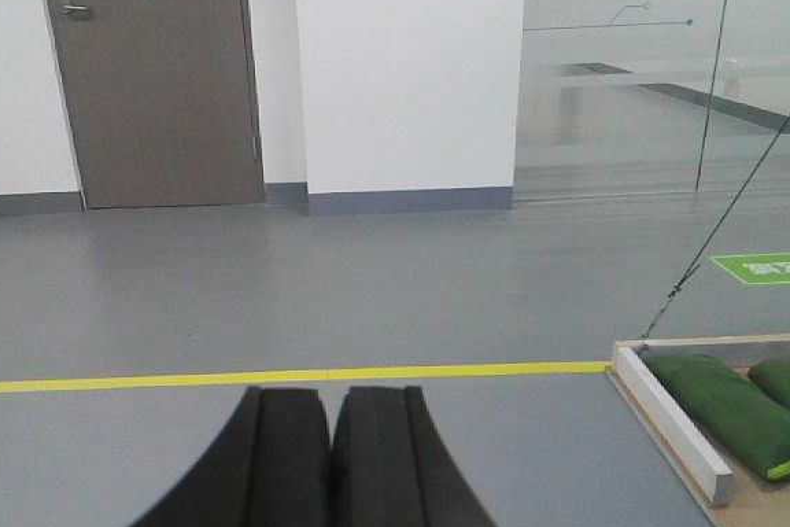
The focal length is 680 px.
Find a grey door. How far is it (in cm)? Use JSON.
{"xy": [154, 80], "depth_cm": 318.9}
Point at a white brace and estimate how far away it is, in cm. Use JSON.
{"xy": [669, 422], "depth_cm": 148.6}
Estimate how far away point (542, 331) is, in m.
2.04
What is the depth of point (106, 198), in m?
3.40
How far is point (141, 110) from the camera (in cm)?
324.2
